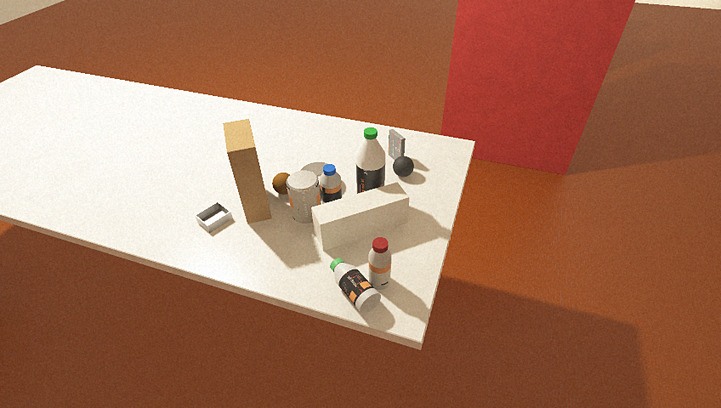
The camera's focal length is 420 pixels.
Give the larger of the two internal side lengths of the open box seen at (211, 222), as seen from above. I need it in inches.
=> 2.4 inches
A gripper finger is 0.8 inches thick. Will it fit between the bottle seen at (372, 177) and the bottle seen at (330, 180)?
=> Yes
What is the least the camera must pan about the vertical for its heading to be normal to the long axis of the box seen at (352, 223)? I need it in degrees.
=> 23 deg
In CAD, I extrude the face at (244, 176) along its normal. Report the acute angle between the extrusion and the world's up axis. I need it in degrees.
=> 90 deg
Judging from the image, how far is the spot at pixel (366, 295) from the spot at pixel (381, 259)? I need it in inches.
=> 2.9 inches
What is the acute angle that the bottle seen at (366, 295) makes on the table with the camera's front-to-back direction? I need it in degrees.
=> 35 deg
